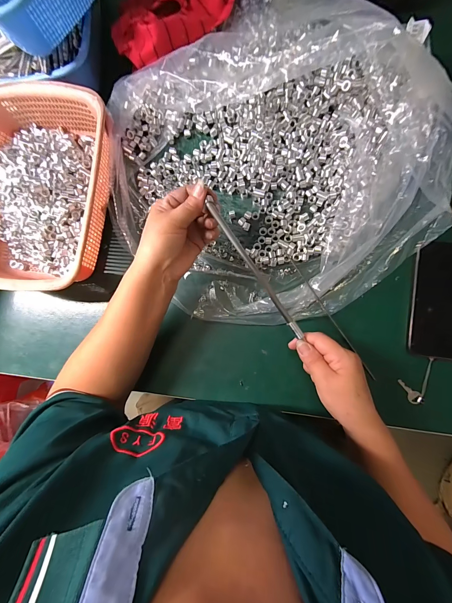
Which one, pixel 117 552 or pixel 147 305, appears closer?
pixel 117 552

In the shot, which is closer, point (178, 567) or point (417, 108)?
point (178, 567)

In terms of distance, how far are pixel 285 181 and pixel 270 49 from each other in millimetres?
190

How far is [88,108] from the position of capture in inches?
15.60

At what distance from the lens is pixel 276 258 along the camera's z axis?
397mm

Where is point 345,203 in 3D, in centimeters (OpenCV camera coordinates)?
(17.2, -14.0, 38.2)

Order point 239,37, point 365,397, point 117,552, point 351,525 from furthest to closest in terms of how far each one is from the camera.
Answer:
point 239,37
point 365,397
point 351,525
point 117,552

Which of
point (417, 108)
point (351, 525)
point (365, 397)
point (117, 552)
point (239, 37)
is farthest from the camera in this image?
point (239, 37)

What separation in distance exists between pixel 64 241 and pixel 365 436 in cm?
49.4

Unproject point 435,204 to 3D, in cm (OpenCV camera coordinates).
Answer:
(26.8, -12.2, 33.9)

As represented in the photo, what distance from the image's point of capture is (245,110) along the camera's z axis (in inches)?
16.31

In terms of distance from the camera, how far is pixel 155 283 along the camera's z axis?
0.32 metres

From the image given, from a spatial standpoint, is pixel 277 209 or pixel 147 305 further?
pixel 277 209

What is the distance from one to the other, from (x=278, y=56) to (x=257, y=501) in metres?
0.55

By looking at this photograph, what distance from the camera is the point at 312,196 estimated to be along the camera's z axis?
0.40 metres

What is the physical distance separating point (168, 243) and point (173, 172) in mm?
189

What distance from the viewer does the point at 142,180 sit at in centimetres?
43.0

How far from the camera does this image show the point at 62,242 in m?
0.42

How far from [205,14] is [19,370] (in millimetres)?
600

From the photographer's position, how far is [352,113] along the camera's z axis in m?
0.38

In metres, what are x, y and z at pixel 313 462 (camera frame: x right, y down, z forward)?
(0.082, 0.150, 0.243)

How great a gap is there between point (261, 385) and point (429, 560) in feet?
0.76

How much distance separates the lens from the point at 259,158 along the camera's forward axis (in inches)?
16.10
